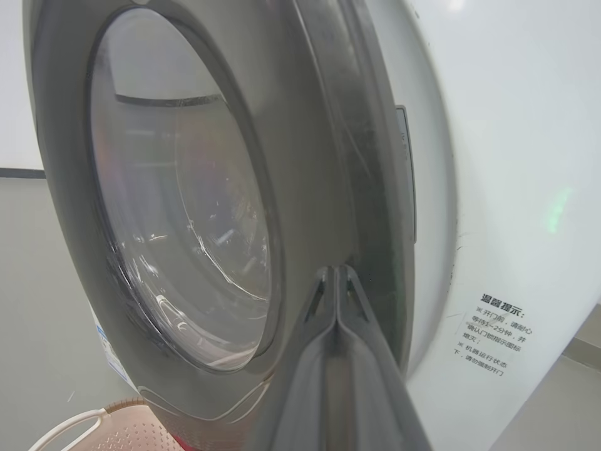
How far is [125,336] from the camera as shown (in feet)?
1.18

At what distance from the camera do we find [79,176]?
1.056ft

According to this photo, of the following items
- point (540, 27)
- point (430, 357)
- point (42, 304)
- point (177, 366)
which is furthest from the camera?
point (42, 304)

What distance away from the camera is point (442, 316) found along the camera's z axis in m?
0.17

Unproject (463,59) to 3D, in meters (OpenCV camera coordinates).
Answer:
(0.067, -0.069, 0.120)

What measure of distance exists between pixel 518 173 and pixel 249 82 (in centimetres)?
11.4

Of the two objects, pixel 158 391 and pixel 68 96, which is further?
pixel 158 391

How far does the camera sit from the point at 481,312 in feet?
0.48

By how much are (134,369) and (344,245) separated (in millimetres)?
347

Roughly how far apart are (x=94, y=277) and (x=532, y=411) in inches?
33.63

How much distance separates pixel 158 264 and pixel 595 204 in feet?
1.17

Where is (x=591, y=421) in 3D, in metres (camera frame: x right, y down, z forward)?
(0.645, 0.438, 0.610)

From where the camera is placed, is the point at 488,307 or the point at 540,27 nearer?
the point at 540,27

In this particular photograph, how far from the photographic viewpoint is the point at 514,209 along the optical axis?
0.407ft

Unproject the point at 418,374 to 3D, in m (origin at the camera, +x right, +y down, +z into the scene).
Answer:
(0.078, 0.098, 0.197)

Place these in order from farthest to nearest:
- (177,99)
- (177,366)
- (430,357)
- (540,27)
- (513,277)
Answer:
1. (177,366)
2. (177,99)
3. (430,357)
4. (513,277)
5. (540,27)

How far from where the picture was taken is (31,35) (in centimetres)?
23.9

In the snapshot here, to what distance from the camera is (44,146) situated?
306 millimetres

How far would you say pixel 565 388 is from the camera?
2.196 ft

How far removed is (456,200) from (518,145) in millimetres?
39

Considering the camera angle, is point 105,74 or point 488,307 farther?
point 105,74

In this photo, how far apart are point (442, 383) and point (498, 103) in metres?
0.16

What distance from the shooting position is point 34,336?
689mm
